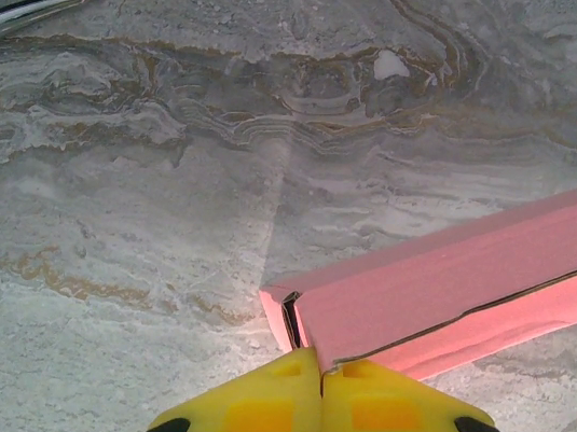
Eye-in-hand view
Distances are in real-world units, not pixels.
Point column 274, row 37 and point column 461, row 284 are 187 mm apart.
The z-distance from the camera to point column 274, row 37 is 238 mm.
Point column 246, row 2 has a depth from the camera of 238 mm.
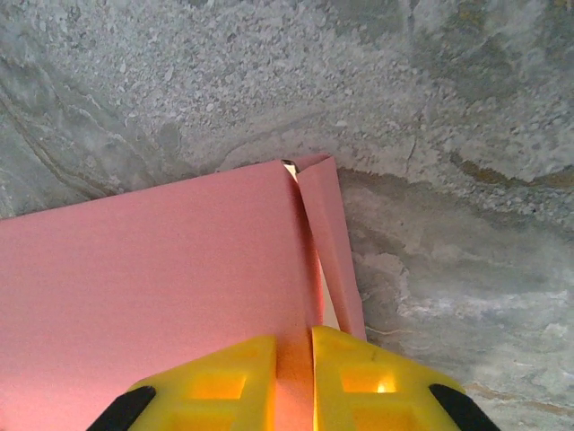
Point column 114, row 68 and point column 410, row 214 are 124 mm apart.
The z-distance from the camera to point column 35, row 22 is 147 mm.
Point column 405, row 241 has a depth from the camera of 110 mm.
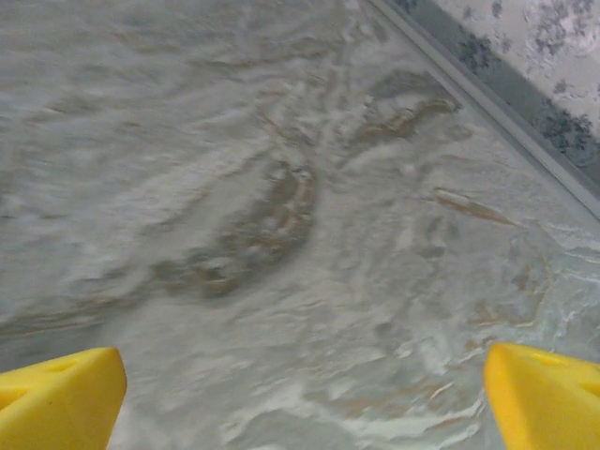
Point column 207, row 82 and point column 116, row 130 are 79 mm apart.
The z-distance from the camera to point column 116, row 130 is 266 mm.
Point column 387, row 364 has a depth from the camera of 184 mm.
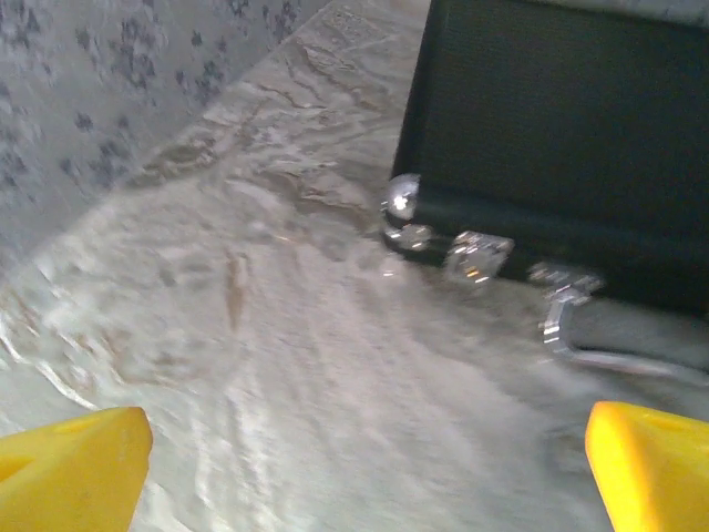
Point column 402, row 379 and point column 633, row 73 are 227 mm apart.
The z-distance from the camera to point column 258, row 452 is 209 mm.
Point column 633, row 73 has a depth from the camera of 258 mm.
